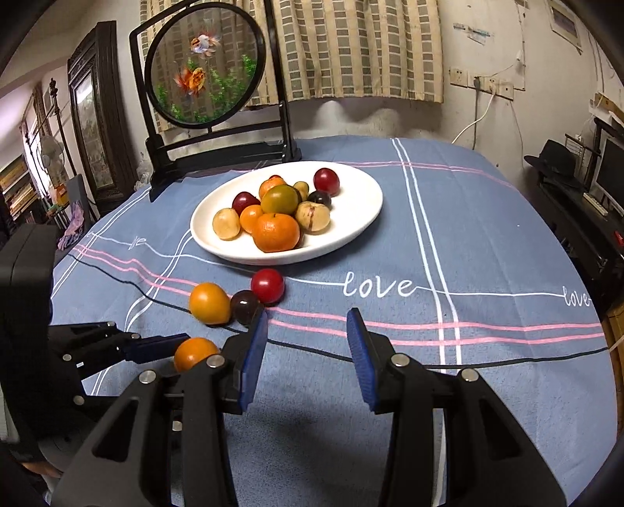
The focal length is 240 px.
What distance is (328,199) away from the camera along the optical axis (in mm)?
305

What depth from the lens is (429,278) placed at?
8.10 inches

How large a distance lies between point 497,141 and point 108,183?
230.2cm

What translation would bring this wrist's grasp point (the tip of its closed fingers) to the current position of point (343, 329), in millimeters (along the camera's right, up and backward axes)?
(26, -23, -54)

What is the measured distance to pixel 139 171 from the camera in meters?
1.26

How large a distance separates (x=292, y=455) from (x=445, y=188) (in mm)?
377

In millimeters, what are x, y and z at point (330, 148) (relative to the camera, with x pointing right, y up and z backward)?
(48, 243, -508)

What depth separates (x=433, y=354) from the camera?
5.97 inches

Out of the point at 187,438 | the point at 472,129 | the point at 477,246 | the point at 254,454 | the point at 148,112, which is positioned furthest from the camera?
the point at 472,129

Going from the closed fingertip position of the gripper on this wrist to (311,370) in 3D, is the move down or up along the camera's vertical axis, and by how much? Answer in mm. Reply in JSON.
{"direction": "down", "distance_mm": 48}

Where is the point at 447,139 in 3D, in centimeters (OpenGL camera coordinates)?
(62.2, 51.6, -85.3)

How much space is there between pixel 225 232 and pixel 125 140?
1.56 meters

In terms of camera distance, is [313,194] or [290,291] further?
[313,194]

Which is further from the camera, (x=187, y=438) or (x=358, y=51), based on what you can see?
(x=358, y=51)

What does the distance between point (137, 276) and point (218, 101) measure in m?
0.37

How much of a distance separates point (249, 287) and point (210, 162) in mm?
383

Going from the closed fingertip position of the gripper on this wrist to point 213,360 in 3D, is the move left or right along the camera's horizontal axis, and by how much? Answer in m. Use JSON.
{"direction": "left", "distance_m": 0.035}

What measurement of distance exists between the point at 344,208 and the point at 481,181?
26.1 cm

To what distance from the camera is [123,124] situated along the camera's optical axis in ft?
3.43

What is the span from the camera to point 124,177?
115.9 centimetres

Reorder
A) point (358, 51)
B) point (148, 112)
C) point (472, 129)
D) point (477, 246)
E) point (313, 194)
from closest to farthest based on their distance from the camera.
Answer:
point (477, 246), point (313, 194), point (148, 112), point (358, 51), point (472, 129)

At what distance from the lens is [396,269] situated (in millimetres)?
221

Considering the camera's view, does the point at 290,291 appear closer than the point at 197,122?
Yes

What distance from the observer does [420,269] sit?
217mm

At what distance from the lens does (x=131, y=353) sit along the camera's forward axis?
0.12m

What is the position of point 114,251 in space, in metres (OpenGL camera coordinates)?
(-0.346, 0.006, -0.324)

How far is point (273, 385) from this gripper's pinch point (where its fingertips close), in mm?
70
